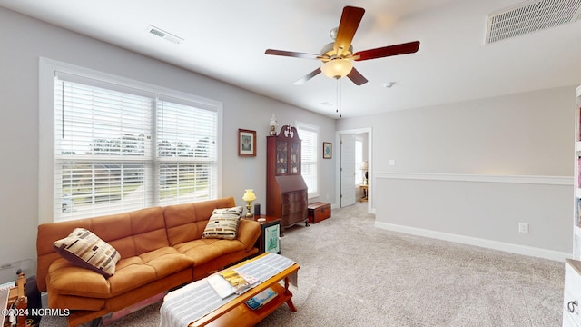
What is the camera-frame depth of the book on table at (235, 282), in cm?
168.7
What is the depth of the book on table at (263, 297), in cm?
184.4
